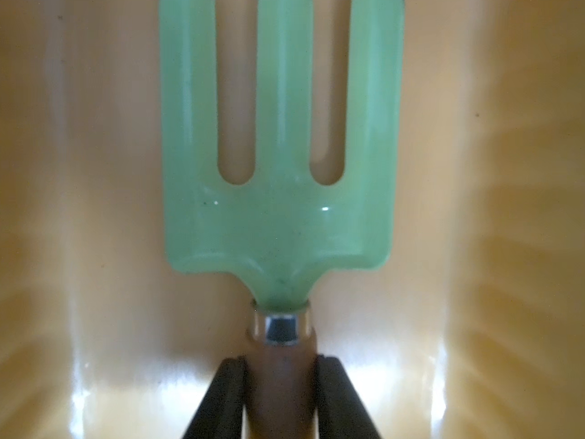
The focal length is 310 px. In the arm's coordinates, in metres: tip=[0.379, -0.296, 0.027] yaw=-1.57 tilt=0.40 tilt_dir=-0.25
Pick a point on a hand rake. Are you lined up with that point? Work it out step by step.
Hand rake: pixel (282, 211)
Where the gripper would land: (276, 373)
Offset right in the picture ≈ 0.001 m
Offset up in the picture ≈ 0.048 m
Picture right, in the arm's axes = (cos(yaw), sin(yaw)) = (cos(-1.57), sin(-1.57)) = (0.001, -1.000)
Picture up, in the arm's axes = (-sin(yaw), cos(yaw)) = (1.000, 0.001)
Move = offset right * picture right + offset up * picture up = 0.001 * (0.001, -1.000) + 0.048 * (1.000, 0.001) = (0.048, -0.001) m
Goal = tip + move = (0.379, -0.296) + (0.048, -0.001) = (0.427, -0.297) m
Distance to move = sqrt(0.048^2 + (-0.001)^2) = 0.048 m
Lined up (within 0.02 m)? 0.048 >= 0.02, so no
